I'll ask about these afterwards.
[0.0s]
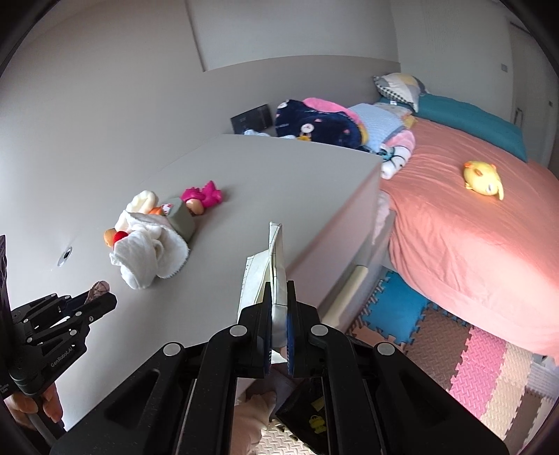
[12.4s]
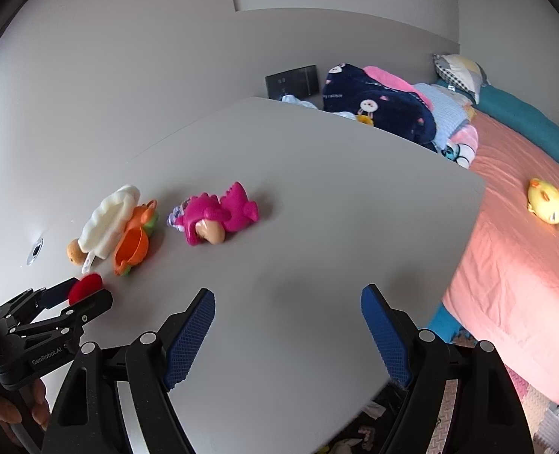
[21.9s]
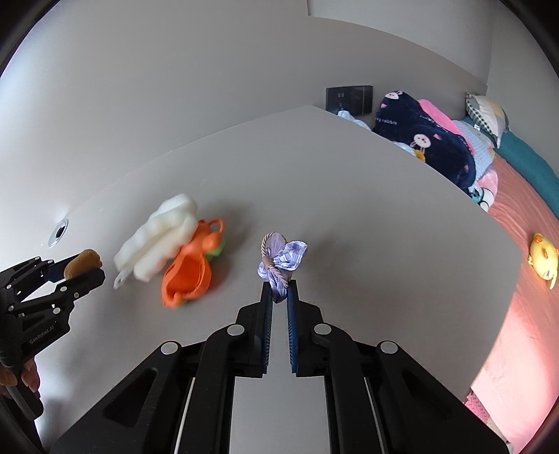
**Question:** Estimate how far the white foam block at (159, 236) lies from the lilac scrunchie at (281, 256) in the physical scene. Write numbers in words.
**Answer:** nine centimetres

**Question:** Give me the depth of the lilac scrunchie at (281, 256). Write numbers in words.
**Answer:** twelve centimetres

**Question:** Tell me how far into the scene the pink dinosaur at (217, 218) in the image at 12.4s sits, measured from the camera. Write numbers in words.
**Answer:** seventeen centimetres

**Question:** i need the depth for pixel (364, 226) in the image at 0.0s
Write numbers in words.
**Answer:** thirty-nine centimetres

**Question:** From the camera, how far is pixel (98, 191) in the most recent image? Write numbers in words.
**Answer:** twenty-eight centimetres

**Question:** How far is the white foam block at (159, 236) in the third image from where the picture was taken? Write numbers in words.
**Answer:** fourteen centimetres

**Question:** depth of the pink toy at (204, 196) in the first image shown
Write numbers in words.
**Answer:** twenty-nine centimetres

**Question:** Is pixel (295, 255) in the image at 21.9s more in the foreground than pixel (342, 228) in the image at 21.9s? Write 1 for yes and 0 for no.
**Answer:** 1

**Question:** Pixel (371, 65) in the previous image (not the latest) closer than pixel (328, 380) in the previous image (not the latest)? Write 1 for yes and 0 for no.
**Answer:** 0

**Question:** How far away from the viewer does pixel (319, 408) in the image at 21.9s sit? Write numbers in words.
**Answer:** eleven centimetres

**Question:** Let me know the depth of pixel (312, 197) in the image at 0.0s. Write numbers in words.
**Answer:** twenty-nine centimetres

